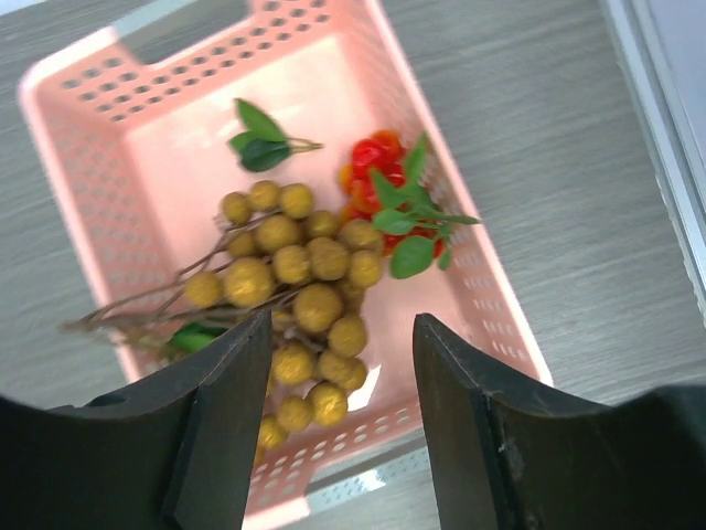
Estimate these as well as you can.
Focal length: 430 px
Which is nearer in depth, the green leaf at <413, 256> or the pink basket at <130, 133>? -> The green leaf
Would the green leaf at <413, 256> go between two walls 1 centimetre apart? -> No
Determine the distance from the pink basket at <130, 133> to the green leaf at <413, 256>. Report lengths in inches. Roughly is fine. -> 9 inches
